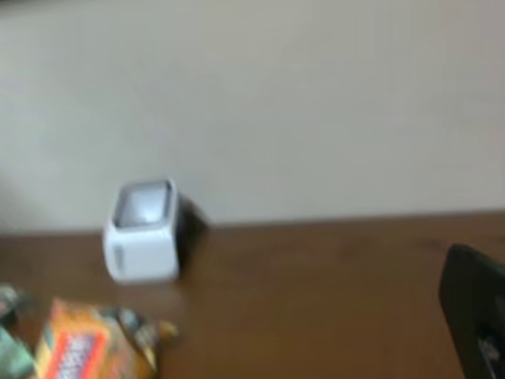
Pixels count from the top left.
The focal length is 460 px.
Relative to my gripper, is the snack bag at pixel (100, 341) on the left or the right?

It's left for the snack bag at pixel (100, 341).

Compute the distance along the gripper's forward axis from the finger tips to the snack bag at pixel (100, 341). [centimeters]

Still 19.6 cm.

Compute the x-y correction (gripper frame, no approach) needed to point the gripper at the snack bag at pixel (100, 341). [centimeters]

The gripper should go 8.4 cm to the left and 24.6 cm down.

